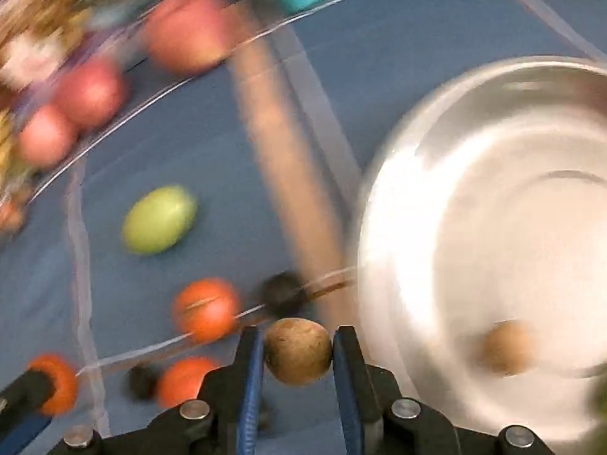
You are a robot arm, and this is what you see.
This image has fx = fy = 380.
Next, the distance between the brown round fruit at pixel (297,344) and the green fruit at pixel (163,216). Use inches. 6.2 inches
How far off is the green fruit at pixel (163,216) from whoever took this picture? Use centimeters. 23.6 centimeters
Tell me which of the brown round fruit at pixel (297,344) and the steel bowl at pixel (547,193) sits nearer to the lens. the brown round fruit
